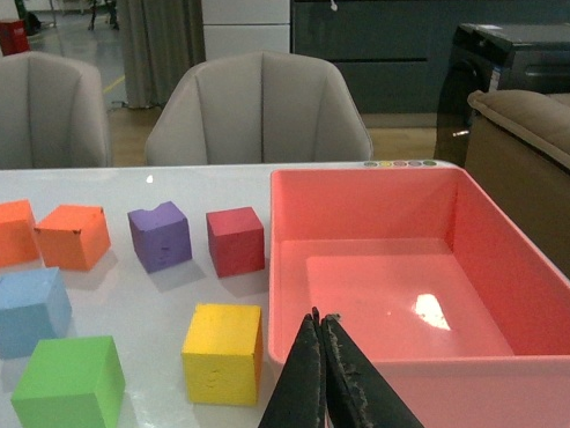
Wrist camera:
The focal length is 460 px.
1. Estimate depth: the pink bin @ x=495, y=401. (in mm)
332 mm
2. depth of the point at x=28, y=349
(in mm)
436 mm
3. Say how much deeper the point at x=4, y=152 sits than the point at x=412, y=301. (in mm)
526 mm
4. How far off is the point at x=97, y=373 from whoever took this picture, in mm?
345 mm
